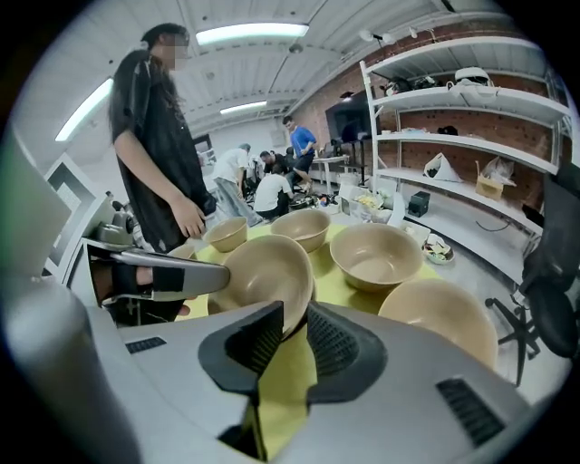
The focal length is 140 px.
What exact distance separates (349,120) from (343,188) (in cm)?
121.6

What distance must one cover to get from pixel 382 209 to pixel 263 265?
161.0 cm

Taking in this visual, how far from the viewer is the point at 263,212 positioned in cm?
204.1

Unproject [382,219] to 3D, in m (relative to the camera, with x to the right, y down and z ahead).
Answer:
(0.952, -0.142, 1.319)

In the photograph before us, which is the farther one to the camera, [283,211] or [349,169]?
[349,169]

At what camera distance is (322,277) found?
0.20 meters

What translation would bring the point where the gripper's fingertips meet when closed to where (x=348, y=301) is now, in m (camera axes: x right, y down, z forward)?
(0.077, 0.034, 0.052)

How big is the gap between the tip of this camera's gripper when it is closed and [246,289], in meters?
0.09

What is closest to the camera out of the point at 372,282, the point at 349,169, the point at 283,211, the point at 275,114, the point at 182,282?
the point at 182,282

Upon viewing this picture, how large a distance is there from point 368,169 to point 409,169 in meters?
0.82

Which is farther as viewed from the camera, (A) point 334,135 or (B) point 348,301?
(A) point 334,135

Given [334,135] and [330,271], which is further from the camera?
[334,135]

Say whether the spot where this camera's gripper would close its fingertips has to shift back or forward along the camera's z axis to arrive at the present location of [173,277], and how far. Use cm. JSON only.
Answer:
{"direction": "back", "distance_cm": 2.0}

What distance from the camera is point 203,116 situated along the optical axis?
9.017 feet

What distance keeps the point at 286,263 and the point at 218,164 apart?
2109 mm

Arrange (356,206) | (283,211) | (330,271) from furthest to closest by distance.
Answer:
(283,211) → (356,206) → (330,271)

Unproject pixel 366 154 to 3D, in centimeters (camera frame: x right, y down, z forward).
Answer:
(132.8, -143.2, 214.1)

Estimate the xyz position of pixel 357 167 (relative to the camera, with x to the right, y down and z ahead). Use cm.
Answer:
(109.2, -112.7, 210.4)

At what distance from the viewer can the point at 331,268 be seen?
0.694 feet

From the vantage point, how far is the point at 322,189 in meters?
3.36

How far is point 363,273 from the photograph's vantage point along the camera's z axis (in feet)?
0.60

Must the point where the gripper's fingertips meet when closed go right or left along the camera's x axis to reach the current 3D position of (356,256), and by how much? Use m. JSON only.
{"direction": "right", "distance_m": 0.109}

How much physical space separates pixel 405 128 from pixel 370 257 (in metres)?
2.44

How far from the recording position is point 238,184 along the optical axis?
72.36 inches

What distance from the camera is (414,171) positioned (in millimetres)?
1323

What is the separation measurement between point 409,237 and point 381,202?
1499 millimetres

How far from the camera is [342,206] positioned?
198.9cm
